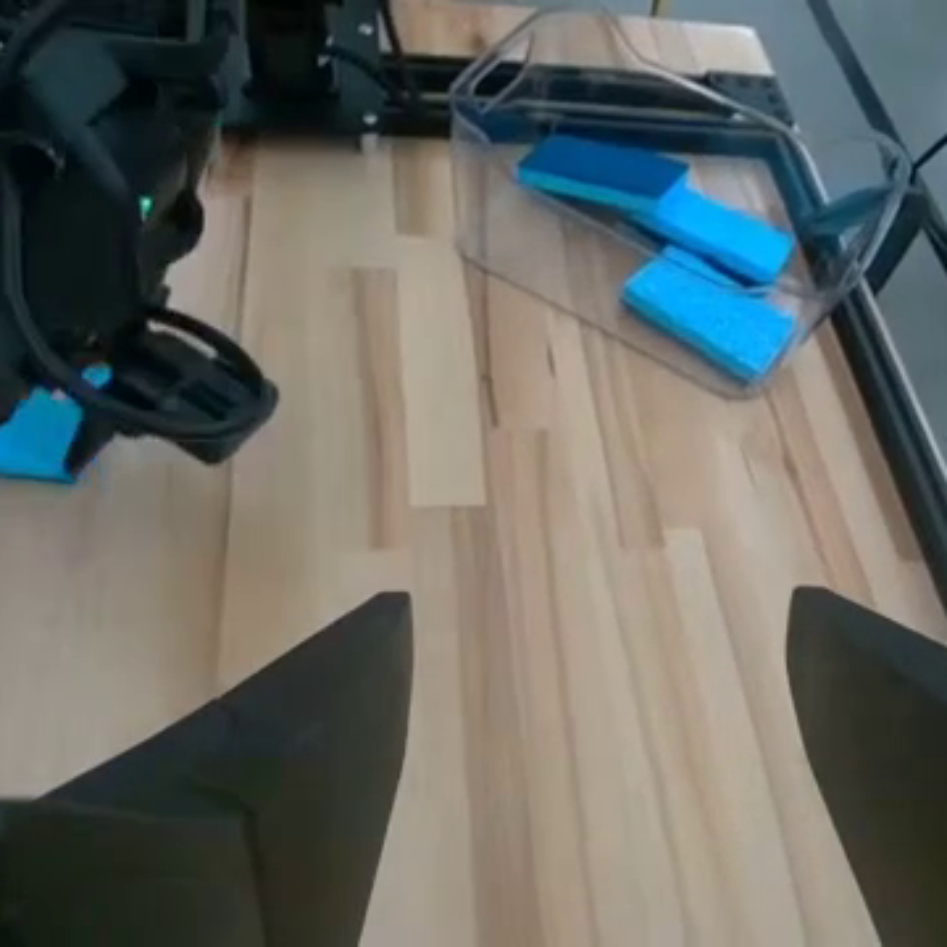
1. real length of the blue sponge at (695, 306)? No need to be exact. Say it as you would aloud.
ten centimetres
2. Let me know the depth of the blue sponge at (695, 306). No need to be exact. Say it as you would aloud.
fifty-four centimetres
